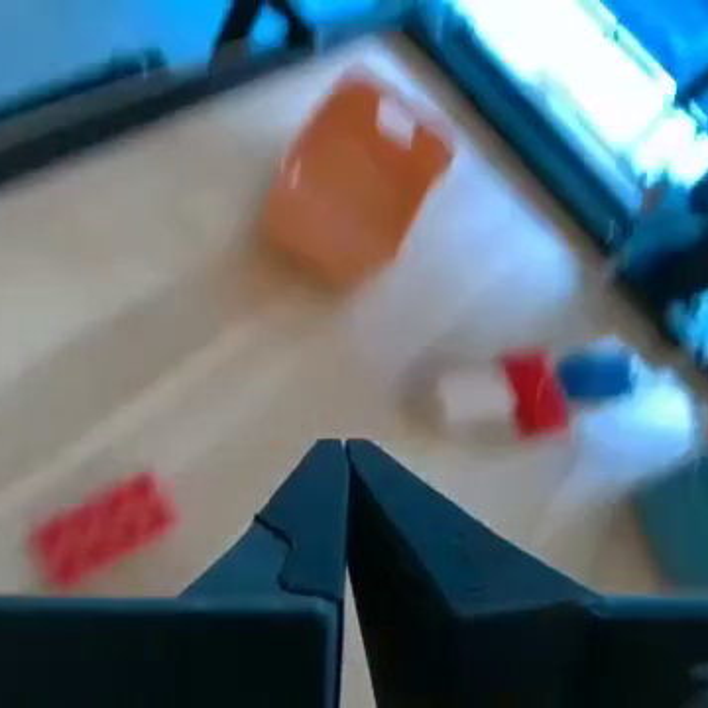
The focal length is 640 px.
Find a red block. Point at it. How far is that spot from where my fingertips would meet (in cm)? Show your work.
Where the fingertips would meet: pixel (334, 471), depth: about 11.0 cm
Red block: pixel (93, 533), depth: about 29.9 cm
Ahead = object depth - fingertip depth = 29.9 - 11.0 = 18.9 cm
Right of the fingertips: about -9.6 cm
Down from the fingertips: about 6.3 cm
Straight-line distance = sqrt(ahead^2 + right^2 + down^2) = sqrt(18.9^2 + (-9.6)^2 + 6.3^2) = 22.1 cm
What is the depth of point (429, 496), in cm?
8.2
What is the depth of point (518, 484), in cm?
45.7
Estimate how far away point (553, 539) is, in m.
0.450
